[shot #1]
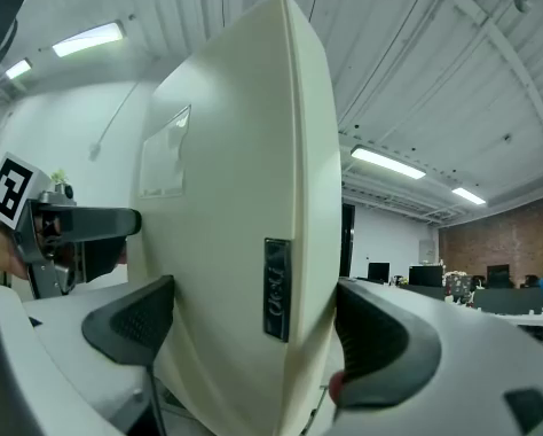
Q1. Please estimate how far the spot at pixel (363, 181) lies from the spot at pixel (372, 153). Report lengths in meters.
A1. 1.63

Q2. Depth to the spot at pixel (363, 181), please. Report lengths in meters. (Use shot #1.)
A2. 3.27

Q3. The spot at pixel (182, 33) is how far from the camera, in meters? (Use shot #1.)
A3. 0.89

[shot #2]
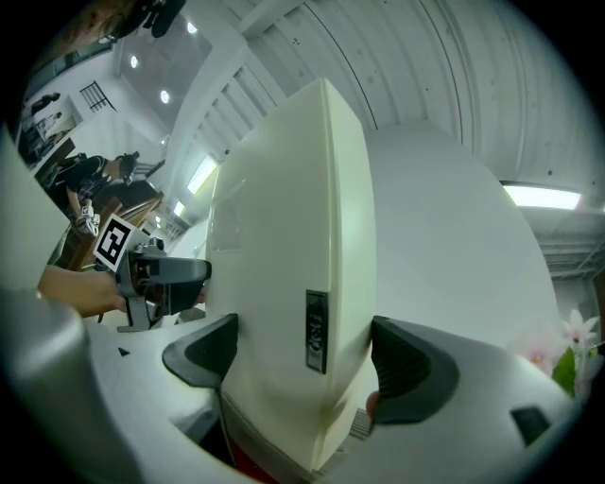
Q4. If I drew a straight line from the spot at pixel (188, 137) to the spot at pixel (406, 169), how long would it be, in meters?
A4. 2.60

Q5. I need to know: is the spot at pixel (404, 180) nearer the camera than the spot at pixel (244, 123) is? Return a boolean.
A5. true

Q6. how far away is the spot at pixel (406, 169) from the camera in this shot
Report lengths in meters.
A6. 0.49

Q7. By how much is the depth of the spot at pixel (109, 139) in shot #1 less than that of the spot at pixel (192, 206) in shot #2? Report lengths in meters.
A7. 2.10

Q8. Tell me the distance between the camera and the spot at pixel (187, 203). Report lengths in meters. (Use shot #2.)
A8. 3.01

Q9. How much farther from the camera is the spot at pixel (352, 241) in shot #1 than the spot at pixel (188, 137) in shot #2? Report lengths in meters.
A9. 2.91

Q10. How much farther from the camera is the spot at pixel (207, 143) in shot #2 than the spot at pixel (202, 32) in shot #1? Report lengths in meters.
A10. 0.60

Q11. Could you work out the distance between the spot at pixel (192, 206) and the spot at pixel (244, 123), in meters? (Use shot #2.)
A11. 2.87

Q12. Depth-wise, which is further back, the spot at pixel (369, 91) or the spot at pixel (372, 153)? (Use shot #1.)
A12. spot at pixel (372, 153)

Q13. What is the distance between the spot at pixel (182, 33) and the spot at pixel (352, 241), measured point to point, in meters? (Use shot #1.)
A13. 5.03

